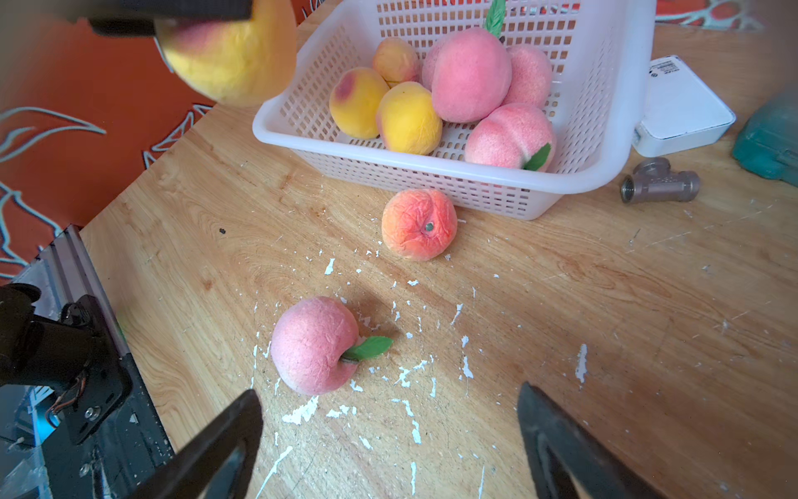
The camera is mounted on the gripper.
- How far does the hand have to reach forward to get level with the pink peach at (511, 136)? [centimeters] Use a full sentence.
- The along-axis distance from the fingertips to the pink peach at (511, 136) works out to 19.7 centimetres.
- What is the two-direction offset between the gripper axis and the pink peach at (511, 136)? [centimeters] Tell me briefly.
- Move 10.4 centimetres right and 5.7 centimetres up.
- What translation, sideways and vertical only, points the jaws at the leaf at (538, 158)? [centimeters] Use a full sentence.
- Aligning the claw with the leaf at (538, 158) in the gripper's frame takes 12.6 centimetres right and 4.2 centimetres up.
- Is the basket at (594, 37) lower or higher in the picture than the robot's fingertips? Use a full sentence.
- In the picture, the basket at (594, 37) appears higher than the robot's fingertips.
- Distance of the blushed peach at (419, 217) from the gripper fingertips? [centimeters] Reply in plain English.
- Distance from the fingertips to the blushed peach at (419, 217): 17.1 centimetres.
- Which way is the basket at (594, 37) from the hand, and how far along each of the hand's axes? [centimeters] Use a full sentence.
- To land the fingertips on the basket at (594, 37), translate the gripper 21.3 centimetres right, 13.8 centimetres up and 29.3 centimetres forward.
